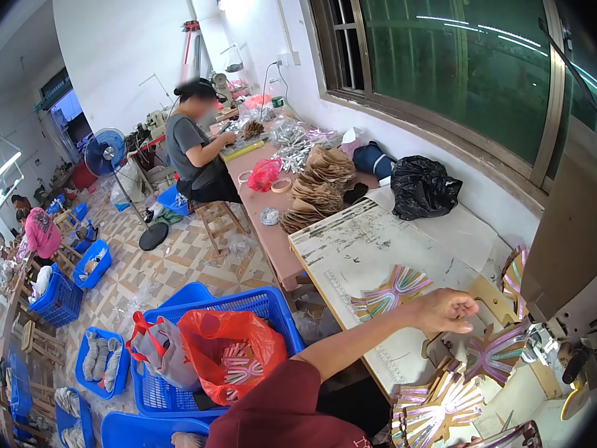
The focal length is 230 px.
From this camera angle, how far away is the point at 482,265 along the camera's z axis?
44.2 centimetres

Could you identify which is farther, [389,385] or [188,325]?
[188,325]

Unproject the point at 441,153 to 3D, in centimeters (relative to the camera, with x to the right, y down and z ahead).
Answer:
(45.6, -22.3, 60.3)

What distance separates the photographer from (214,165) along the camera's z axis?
4.297 ft

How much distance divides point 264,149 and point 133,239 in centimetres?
180.7

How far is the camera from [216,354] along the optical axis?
675 mm

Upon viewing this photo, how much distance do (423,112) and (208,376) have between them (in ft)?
3.670

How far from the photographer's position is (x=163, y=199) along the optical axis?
217.5cm

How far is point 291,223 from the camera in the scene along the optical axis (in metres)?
0.715

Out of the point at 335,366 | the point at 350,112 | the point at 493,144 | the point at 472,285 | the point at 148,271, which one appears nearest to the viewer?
the point at 335,366

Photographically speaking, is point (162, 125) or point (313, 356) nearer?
point (313, 356)

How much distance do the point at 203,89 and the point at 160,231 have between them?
148.1 cm

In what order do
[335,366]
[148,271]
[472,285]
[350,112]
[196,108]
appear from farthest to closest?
1. [148,271]
2. [196,108]
3. [350,112]
4. [472,285]
5. [335,366]

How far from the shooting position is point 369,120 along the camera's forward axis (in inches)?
34.97

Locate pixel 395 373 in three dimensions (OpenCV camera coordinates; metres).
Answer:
(0.188, 0.279, 0.336)

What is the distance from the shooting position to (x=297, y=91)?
1.325 m

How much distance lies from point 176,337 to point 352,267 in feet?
1.767

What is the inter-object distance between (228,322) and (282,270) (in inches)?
8.60

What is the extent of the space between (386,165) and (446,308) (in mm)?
660

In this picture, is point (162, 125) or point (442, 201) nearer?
point (442, 201)

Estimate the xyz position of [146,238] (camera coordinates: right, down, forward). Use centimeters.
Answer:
(-150.7, 14.1, 191.8)

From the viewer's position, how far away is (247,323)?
60.6cm

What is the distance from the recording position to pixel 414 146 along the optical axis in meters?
0.713
